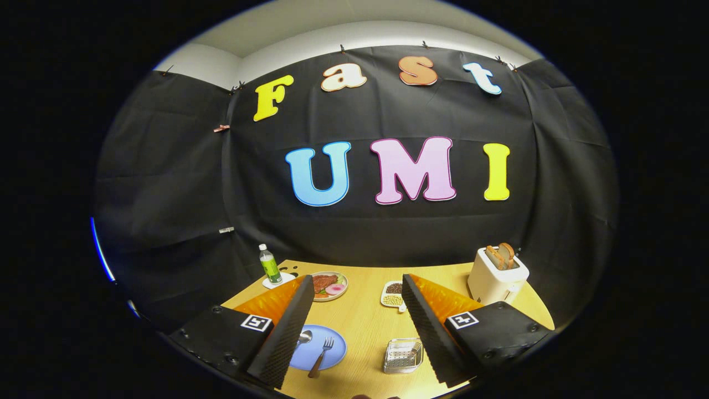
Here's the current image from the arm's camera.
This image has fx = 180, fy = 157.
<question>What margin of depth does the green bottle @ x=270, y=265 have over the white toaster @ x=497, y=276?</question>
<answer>around 12.0 inches</answer>
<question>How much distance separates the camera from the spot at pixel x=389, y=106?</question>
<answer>around 27.8 inches</answer>
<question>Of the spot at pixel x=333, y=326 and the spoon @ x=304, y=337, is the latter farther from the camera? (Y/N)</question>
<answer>N</answer>
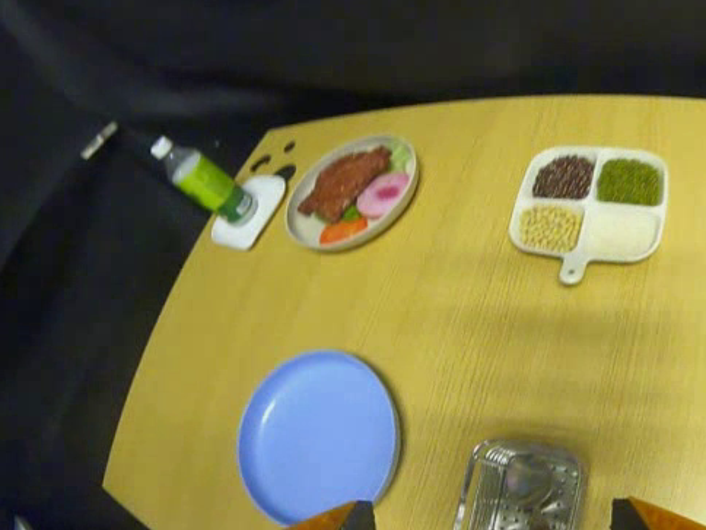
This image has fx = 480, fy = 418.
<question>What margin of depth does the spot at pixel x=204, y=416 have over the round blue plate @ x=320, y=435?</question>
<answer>around 4.3 inches</answer>
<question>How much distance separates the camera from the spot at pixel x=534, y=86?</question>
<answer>around 24.2 inches</answer>
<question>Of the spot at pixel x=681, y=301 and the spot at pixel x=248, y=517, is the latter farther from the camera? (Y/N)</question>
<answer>Y</answer>
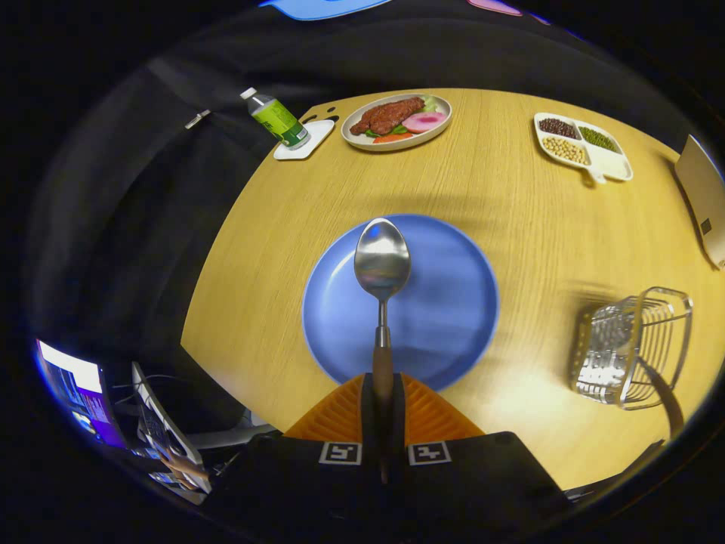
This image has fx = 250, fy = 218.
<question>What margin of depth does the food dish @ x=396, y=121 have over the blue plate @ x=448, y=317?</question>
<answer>around 4.6 inches</answer>
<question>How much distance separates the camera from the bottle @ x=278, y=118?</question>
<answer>around 14.3 inches</answer>
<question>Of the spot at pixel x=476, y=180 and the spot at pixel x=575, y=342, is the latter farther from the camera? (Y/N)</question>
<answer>N</answer>
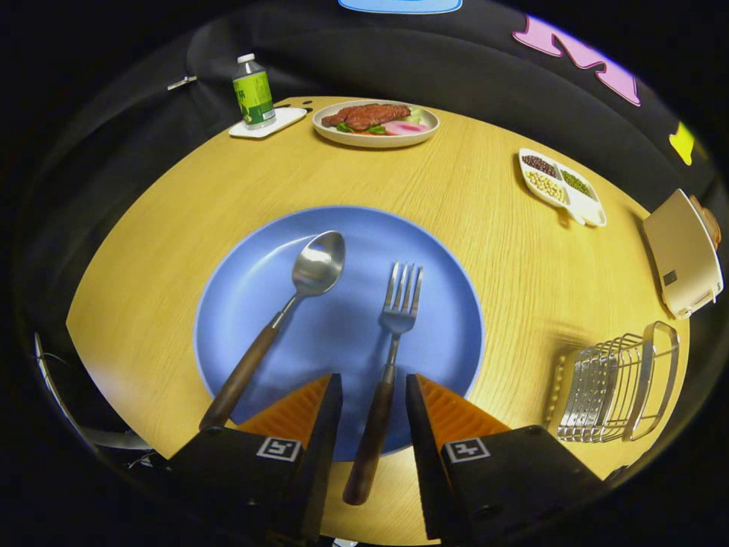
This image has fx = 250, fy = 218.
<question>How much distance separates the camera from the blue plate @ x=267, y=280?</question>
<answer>around 7.3 inches</answer>
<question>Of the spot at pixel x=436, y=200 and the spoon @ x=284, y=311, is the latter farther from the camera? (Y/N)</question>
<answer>N</answer>
